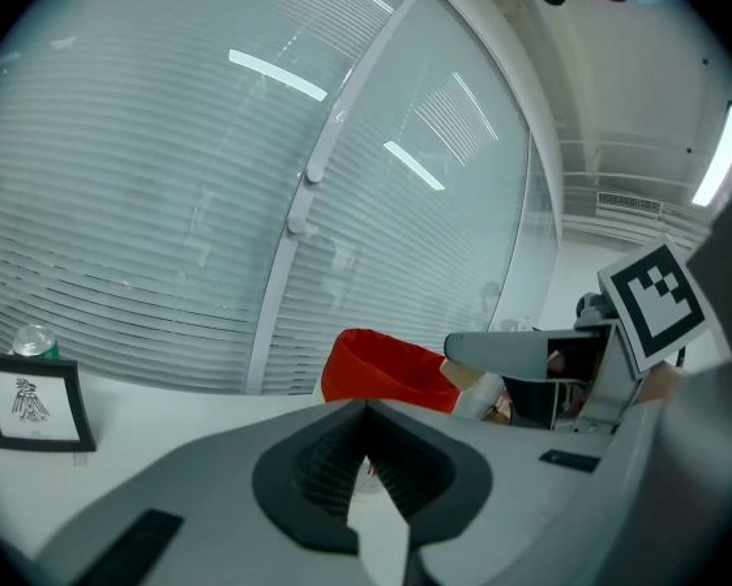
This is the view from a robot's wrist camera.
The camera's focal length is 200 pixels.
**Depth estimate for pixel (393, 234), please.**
roughly 470 mm

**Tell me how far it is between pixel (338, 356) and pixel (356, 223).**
roughly 295 mm

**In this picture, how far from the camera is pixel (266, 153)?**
roughly 276 mm

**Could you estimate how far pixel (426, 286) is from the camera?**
roughly 592 mm

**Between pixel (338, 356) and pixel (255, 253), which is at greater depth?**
pixel (255, 253)

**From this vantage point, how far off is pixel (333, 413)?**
roughly 84 mm

